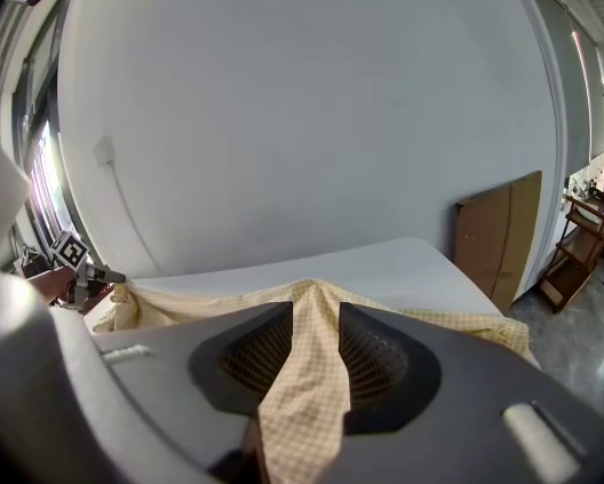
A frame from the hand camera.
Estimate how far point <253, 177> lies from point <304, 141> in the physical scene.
roughly 159 mm
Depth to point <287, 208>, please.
roughly 451 mm
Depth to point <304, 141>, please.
roughly 371 mm
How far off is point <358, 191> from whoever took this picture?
roughly 422 mm
